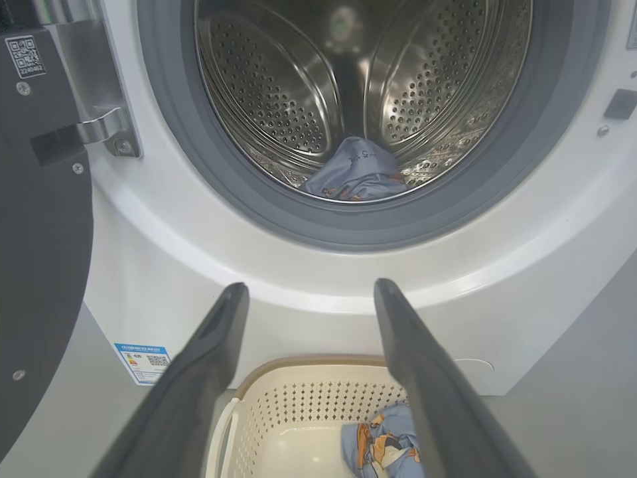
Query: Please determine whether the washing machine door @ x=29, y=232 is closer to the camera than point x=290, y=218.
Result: yep
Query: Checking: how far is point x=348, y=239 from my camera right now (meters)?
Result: 0.332 meters
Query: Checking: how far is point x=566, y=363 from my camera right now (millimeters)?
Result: 589 millimeters
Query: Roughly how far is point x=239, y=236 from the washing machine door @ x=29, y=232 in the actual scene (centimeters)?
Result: 16.5 centimeters
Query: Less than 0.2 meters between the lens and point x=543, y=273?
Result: nope
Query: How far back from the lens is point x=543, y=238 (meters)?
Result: 0.316 meters
